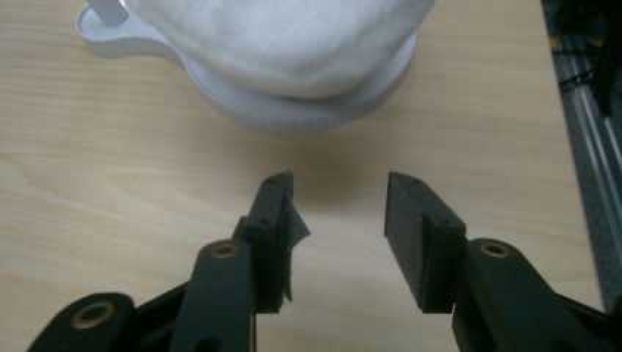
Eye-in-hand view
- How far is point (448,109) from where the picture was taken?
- 20.4 cm
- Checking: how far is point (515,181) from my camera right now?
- 18.1 cm
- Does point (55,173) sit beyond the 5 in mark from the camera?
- yep
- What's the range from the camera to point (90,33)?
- 23.7 cm
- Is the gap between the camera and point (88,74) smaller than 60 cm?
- yep
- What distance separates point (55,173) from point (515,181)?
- 28.1 cm
